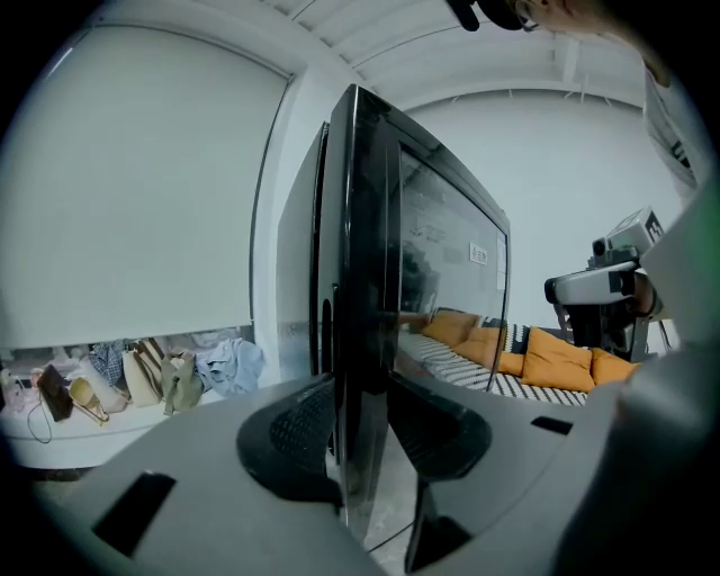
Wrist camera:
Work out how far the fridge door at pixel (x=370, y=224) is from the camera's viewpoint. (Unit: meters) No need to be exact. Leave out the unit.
0.09
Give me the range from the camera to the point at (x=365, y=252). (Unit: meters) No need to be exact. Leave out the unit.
0.09
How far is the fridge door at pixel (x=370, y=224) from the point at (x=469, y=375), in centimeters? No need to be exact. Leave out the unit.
22
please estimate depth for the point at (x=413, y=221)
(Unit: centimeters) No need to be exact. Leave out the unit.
11
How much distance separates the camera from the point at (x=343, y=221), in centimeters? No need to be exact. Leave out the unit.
9
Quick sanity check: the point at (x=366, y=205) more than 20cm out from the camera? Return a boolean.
false
